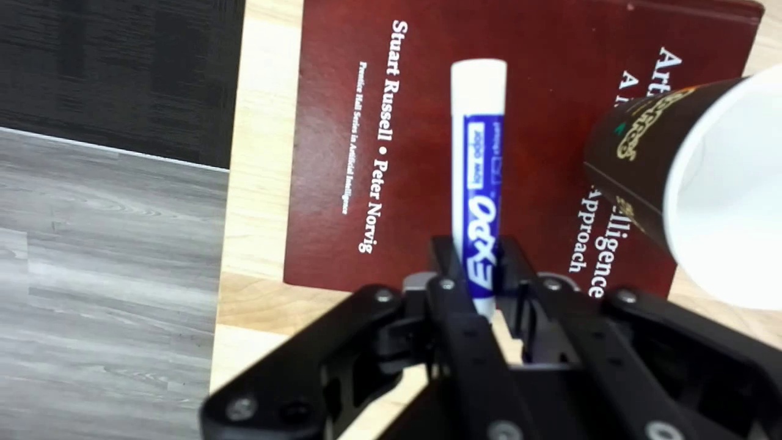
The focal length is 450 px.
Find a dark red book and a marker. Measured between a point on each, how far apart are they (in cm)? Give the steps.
Dark red book: pixel (593, 52), depth ≈ 24.4 cm
Marker: pixel (479, 75), depth ≈ 14.4 cm
Difference across the image ≈ 9.2 cm
Depth difference = 24.4 - 14.4 = 10.0 cm
Total distance = √(difference across the image² + depth difference²) = √(9.2² + 10.0²) = 13.6 cm
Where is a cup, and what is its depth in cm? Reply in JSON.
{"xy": [682, 157], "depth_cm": 15.5}
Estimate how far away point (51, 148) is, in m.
1.169
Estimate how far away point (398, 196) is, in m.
0.270
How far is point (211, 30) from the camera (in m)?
1.099
